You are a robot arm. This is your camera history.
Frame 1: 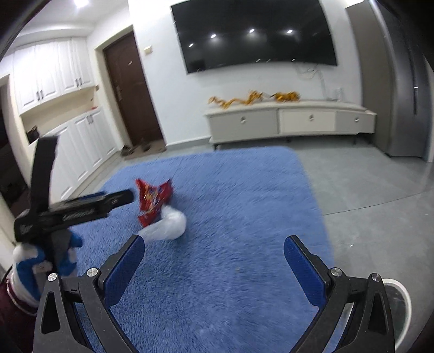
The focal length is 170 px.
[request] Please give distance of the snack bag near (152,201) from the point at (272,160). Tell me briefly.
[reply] About 26.7cm.
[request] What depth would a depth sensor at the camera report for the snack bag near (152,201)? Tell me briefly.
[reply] It's about 27.7cm away.
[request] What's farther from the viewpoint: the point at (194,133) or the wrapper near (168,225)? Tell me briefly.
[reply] The point at (194,133) is further away.
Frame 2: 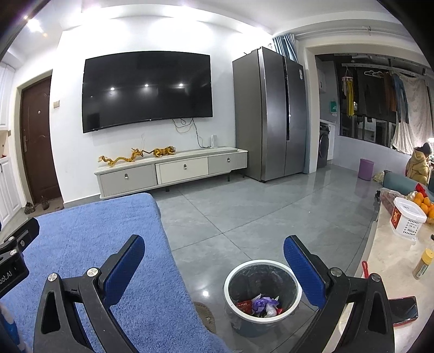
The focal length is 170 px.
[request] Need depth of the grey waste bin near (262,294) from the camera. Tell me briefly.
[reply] Its depth is about 54.8cm.
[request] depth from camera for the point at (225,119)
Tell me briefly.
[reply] 217.7cm from the camera.
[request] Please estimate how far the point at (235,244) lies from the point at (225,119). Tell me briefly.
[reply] Somewhere around 176.0cm.
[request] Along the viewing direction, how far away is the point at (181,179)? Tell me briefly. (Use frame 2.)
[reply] Roughly 181.6cm from the viewpoint.
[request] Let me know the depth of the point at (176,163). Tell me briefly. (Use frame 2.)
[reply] I'd say 172.9cm.
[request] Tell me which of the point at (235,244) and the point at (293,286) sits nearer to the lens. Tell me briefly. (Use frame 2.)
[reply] The point at (293,286) is the nearer one.
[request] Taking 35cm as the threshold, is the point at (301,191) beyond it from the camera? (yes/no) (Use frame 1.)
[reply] No.
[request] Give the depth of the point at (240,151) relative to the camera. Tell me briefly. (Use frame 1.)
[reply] Its depth is about 43.0cm.
